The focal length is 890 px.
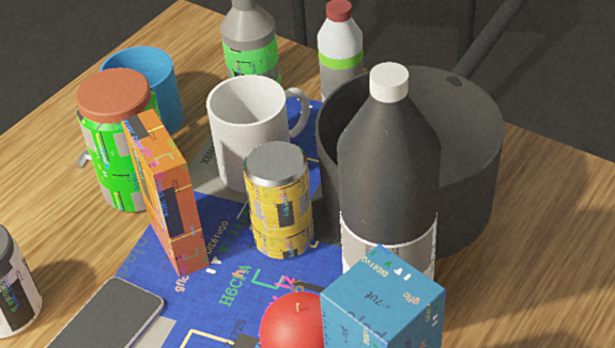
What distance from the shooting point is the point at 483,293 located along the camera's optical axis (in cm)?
92.6

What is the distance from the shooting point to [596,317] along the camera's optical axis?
89.5 cm

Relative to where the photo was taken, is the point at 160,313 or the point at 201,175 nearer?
the point at 160,313

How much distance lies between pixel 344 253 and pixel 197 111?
0.401 meters

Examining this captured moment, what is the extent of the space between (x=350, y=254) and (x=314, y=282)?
14.2 cm

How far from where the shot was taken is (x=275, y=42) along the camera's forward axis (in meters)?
1.116

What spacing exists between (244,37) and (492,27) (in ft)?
0.971

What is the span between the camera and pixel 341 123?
102.9 cm

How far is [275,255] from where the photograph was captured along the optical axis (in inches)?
38.05

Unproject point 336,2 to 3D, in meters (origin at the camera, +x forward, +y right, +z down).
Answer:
(1.062, 0.034, -0.204)

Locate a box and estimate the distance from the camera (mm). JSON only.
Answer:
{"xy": [383, 344], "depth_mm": 662}

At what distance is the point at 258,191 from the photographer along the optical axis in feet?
2.954

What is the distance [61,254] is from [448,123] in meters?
0.467

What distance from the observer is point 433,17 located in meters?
2.569

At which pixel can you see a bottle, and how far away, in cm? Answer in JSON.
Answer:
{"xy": [249, 38], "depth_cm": 108.3}

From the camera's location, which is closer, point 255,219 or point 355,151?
point 355,151

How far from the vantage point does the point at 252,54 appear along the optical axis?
109.9 cm

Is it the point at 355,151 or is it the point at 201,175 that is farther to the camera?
the point at 201,175

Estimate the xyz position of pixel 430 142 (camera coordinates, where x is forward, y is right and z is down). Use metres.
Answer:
(0.732, 0.101, -0.026)
